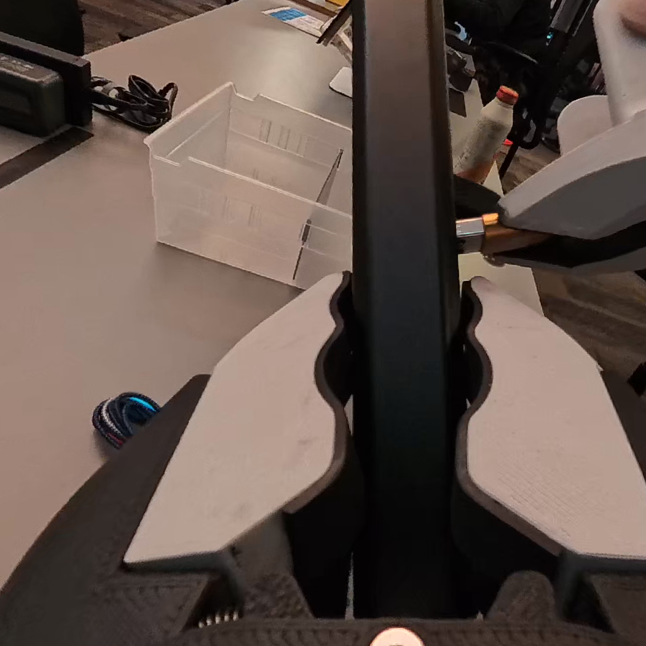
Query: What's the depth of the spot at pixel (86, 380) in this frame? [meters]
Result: 0.378 m
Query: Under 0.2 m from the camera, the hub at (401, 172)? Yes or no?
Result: yes
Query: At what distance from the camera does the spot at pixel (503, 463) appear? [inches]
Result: 2.8 in
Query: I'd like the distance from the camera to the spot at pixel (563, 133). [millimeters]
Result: 147 mm
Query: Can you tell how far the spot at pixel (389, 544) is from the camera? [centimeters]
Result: 9.9 cm
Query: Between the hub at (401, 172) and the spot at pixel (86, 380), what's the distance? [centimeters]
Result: 32.8 cm
